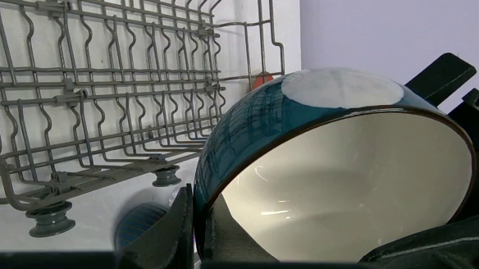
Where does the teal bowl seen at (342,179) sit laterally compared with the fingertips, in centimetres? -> Right by 7.2 centimetres
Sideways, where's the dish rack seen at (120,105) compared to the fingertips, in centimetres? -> Left by 10.7 centimetres
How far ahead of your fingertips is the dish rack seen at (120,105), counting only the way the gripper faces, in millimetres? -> 193 millimetres
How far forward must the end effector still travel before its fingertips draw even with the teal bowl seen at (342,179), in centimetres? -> 1.9 centimetres
